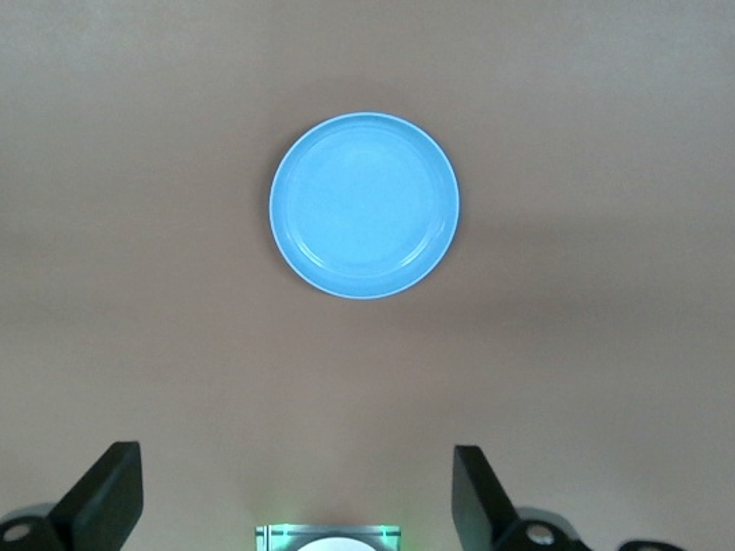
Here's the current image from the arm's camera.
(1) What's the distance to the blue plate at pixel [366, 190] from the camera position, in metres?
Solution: ~0.563 m
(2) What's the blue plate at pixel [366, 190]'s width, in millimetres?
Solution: ~197 mm
